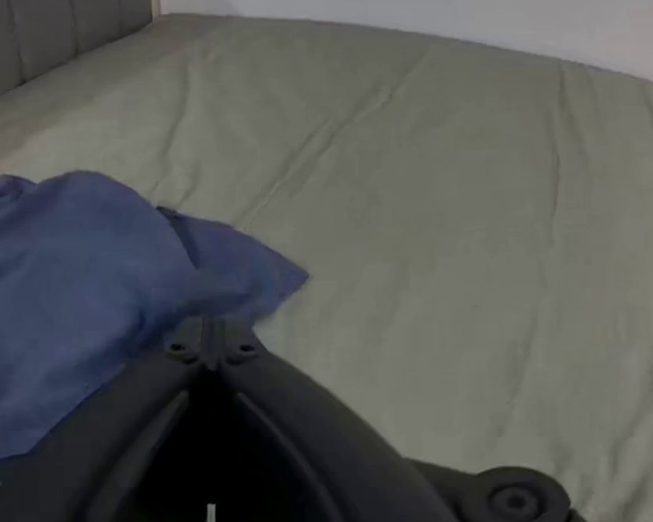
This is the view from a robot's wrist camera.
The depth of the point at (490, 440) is 28.1 cm.
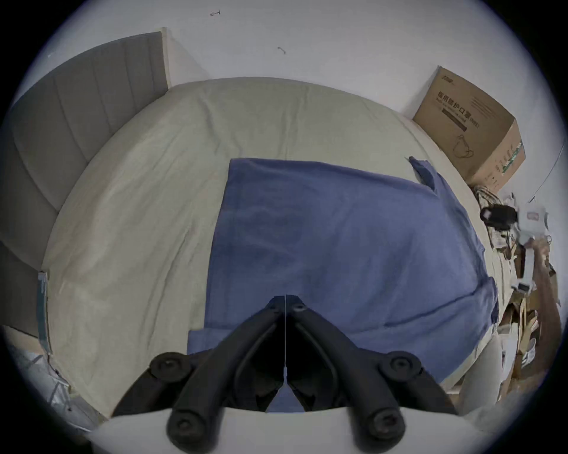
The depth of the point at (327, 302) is 16.3 cm.
